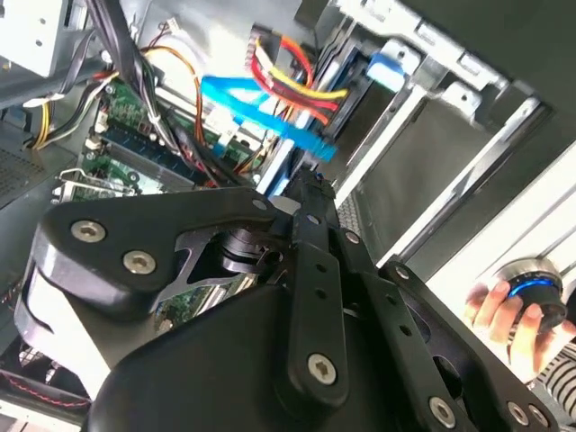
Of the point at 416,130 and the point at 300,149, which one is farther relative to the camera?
the point at 416,130

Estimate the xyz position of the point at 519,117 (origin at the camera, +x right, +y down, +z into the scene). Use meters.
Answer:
(0.102, -0.043, 0.155)

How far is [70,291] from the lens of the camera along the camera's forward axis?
0.07 m

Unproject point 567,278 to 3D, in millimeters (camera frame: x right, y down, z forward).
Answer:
(325, 74, 408)

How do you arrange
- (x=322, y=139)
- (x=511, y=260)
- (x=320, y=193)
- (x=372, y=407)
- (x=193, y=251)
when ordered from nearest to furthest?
(x=372, y=407), (x=193, y=251), (x=320, y=193), (x=322, y=139), (x=511, y=260)

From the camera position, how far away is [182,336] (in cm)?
6.5

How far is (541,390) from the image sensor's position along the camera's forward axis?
0.67 metres

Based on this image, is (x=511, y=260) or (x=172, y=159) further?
(x=511, y=260)

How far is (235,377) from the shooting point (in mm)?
62

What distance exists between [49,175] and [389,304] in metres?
0.33

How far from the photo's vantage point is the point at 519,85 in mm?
146

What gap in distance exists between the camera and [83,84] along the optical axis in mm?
316

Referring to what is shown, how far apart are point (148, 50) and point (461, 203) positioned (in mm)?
257

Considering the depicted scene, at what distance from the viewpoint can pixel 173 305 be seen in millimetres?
441

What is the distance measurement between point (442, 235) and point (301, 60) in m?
0.13

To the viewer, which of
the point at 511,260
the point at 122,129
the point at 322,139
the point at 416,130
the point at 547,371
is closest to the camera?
the point at 322,139

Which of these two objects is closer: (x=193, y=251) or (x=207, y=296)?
(x=193, y=251)

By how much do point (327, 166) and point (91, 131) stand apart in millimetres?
232

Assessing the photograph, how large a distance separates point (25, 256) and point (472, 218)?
39.4 centimetres

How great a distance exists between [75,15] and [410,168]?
0.29 m

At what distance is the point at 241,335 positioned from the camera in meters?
0.07

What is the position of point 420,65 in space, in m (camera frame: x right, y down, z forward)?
(0.061, -0.068, 0.160)

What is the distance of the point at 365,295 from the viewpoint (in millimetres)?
93
